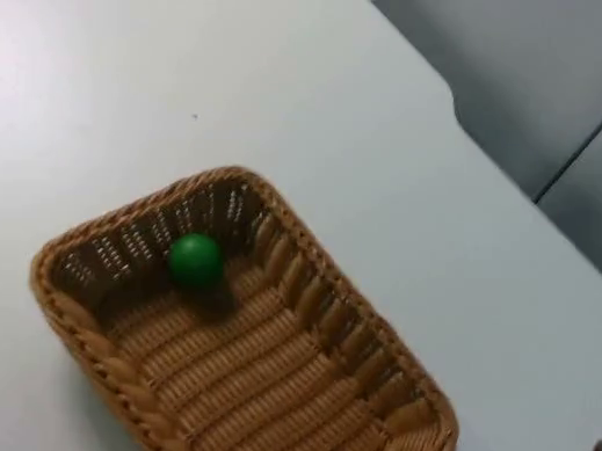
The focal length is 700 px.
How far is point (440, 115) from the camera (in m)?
0.737
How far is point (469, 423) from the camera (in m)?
0.601
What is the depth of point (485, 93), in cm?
80.0
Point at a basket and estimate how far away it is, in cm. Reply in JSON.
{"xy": [238, 175], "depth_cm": 56.4}
